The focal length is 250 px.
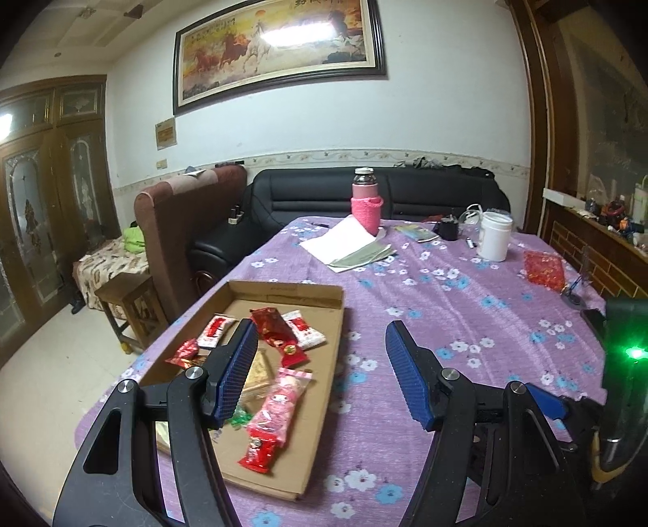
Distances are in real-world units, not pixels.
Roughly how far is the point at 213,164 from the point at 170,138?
632mm

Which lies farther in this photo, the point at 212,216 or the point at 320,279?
the point at 212,216

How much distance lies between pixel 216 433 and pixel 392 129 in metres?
1.873

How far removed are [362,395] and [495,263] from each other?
0.470 meters

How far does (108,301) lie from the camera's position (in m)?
0.996

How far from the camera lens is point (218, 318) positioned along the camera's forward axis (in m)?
0.363

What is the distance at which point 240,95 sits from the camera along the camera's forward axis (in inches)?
63.78

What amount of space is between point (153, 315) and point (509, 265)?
5.902 ft

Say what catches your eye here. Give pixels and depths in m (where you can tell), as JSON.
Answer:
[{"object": "black sofa", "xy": [324, 199], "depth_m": 1.630}, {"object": "small red packet", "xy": [259, 450], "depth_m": 0.174}, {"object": "horse painting", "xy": [280, 45]}, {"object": "shallow cardboard tray", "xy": [320, 405]}, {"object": "pink cartoon packet", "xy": [284, 401], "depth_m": 0.223}]

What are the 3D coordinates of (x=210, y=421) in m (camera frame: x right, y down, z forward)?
(-0.035, 0.050, 0.062)

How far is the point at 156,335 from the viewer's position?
4.307 ft

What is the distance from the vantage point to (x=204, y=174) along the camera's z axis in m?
1.417

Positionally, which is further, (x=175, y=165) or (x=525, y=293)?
(x=175, y=165)

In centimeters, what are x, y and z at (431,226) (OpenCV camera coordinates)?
(34.6, -11.9, 72.2)

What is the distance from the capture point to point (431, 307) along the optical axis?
38.3cm

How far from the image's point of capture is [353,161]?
1716 millimetres

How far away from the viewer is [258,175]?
1738mm

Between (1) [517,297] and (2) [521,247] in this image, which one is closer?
(1) [517,297]
